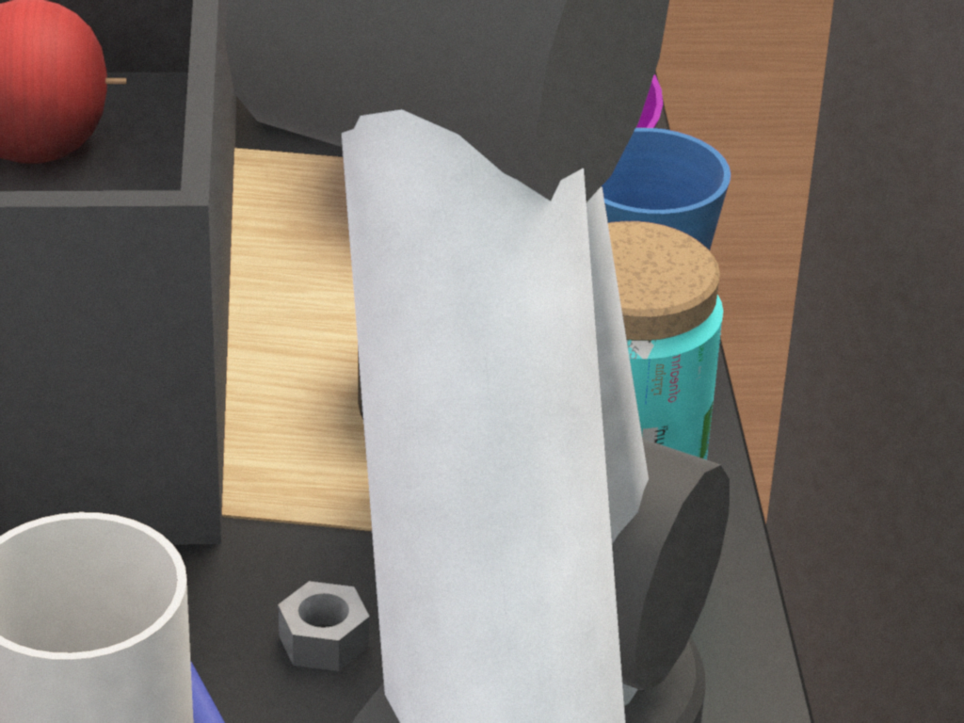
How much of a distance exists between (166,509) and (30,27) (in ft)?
1.022

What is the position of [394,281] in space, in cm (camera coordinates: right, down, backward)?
(-2.3, -2.1, -67.3)

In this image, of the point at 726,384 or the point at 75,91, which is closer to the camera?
the point at 726,384

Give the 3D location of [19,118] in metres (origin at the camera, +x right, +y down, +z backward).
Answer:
(-0.228, -0.120, -1.252)

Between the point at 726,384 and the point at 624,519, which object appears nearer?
the point at 624,519

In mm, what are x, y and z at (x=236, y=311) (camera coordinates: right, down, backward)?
(-116, -24, -1206)

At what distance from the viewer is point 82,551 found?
935 mm

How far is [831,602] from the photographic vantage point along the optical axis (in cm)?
177.3

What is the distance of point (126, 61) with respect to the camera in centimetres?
137.4

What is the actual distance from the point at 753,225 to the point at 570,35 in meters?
2.244

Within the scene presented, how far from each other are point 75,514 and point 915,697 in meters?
0.748

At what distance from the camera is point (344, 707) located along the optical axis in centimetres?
99.6

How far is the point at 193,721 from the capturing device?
0.972m

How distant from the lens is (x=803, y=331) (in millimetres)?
1858

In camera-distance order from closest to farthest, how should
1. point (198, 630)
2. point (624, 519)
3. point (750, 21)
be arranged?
point (624, 519)
point (198, 630)
point (750, 21)

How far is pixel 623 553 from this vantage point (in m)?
0.881

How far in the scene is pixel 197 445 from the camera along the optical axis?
3.413 ft

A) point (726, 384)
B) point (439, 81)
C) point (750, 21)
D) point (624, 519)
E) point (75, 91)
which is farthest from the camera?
point (750, 21)

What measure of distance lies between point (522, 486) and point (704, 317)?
0.332 metres

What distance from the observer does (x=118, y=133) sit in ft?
4.356

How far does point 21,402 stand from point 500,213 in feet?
1.334
